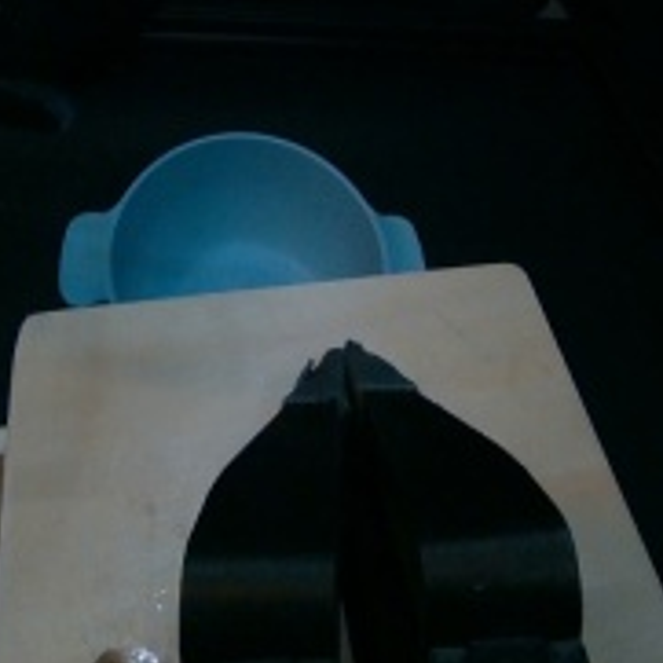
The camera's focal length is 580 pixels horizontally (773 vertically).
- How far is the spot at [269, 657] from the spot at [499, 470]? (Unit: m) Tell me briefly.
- approx 0.040 meters
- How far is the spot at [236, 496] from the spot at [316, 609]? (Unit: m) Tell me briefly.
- approx 0.019 meters
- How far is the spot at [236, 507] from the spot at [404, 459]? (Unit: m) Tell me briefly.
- approx 0.028 meters
